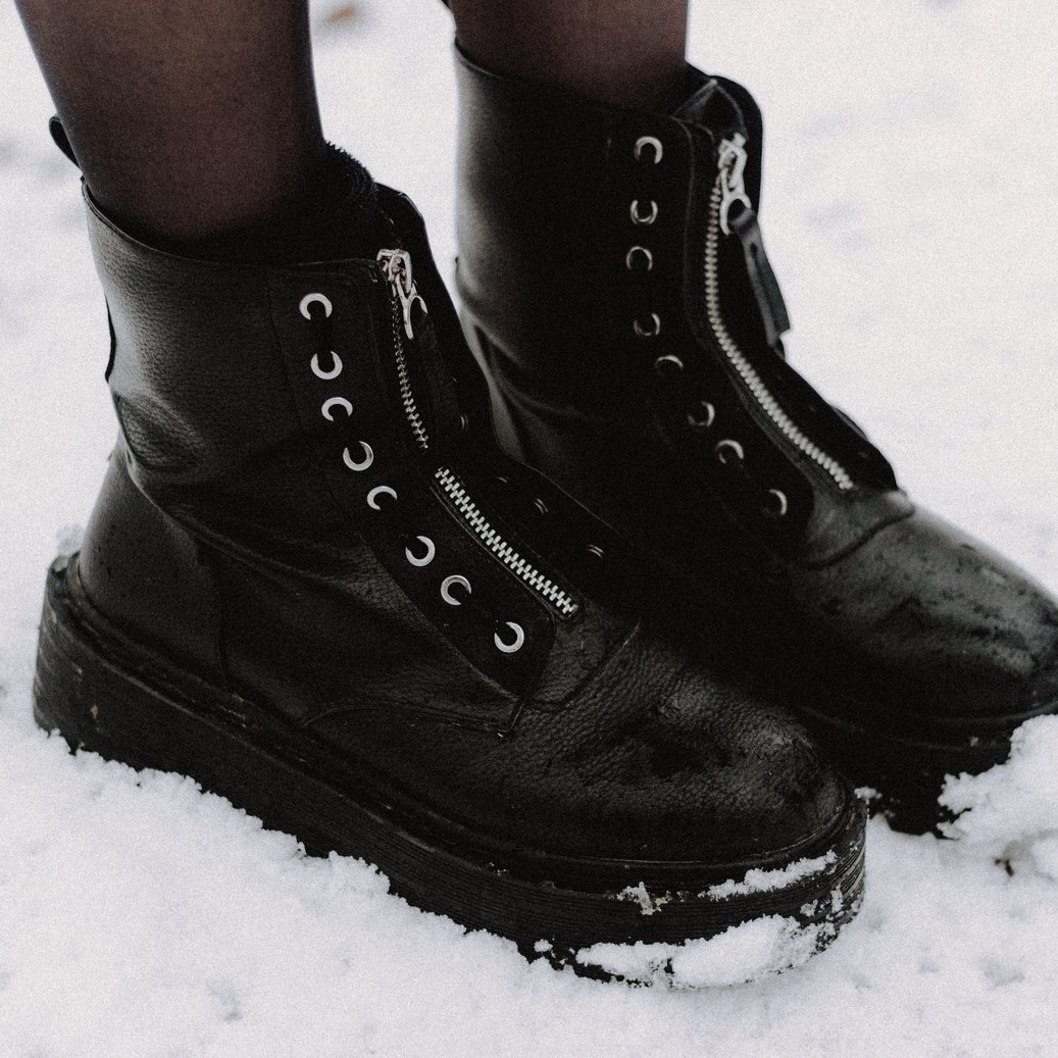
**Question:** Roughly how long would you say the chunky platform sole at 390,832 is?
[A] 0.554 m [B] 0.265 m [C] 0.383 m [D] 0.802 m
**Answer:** B

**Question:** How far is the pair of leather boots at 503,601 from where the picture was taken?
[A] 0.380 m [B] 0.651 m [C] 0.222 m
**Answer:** B

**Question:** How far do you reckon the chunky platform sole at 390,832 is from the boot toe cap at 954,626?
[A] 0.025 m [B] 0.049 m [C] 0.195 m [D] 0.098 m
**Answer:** C

